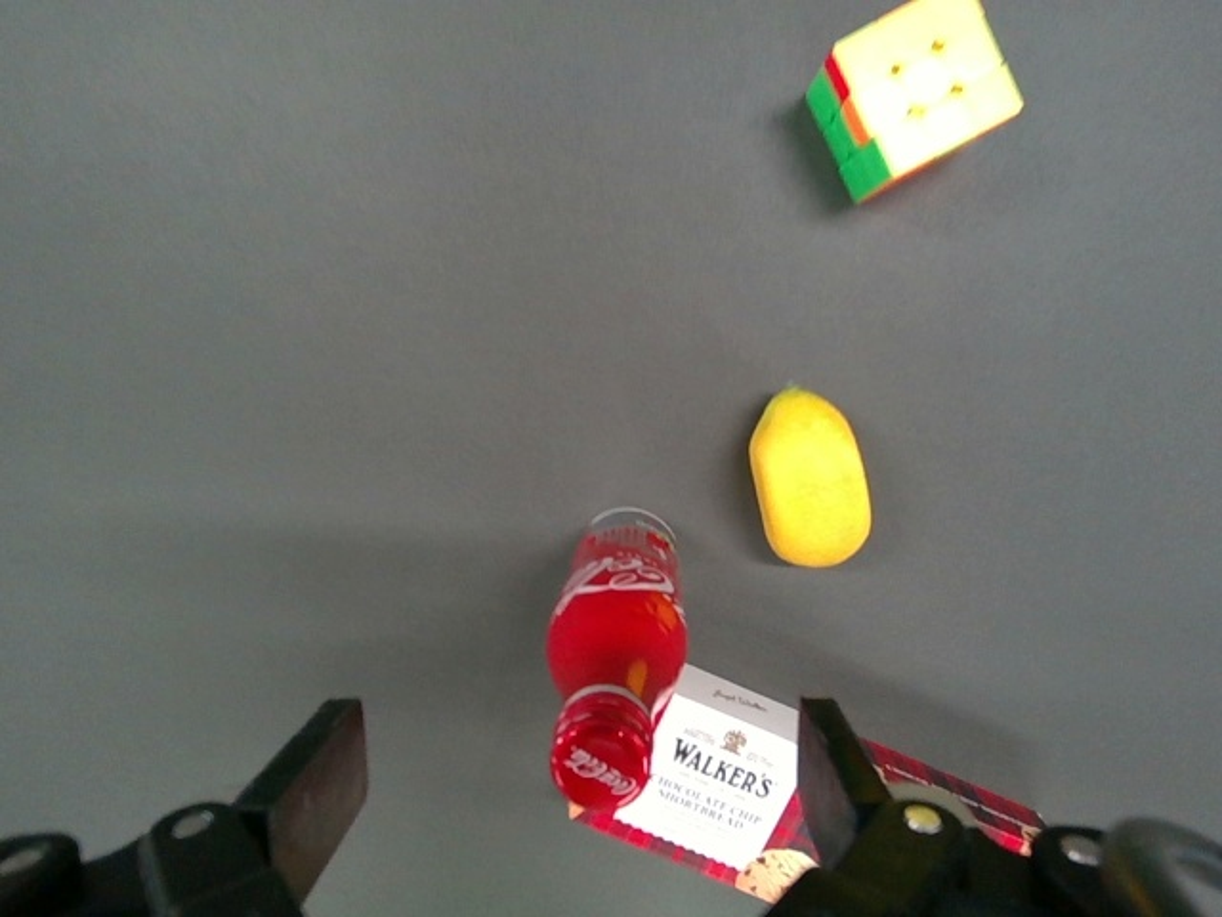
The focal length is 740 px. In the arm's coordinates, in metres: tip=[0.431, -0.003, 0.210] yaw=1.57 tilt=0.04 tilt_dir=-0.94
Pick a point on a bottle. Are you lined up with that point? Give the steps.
Bottle: at (617, 631)
Going straight down, the gripper lands at: (617, 498)
Offset right in the image ≈ 0.005 m
Offset up in the image ≈ -0.017 m
Image right, in the arm's axes = (cos(yaw), sin(yaw)) = (cos(1.57), sin(1.57)) = (0.001, 1.000)
Image up, in the arm's axes = (-sin(yaw), cos(yaw)) = (-1.000, 0.001)
Move = offset right * image right + offset up * image up = 0.005 * (0.001, 1.000) + (-0.017) * (-1.000, 0.001) = (0.017, 0.005) m
Goal = tip + move = (0.431, -0.003) + (0.017, 0.005) = (0.448, 0.002) m
Length of the move = sqrt(0.017^2 + 0.005^2) = 0.018 m
Lined up (within 0.02 m)? 0.018 < 0.02, so yes
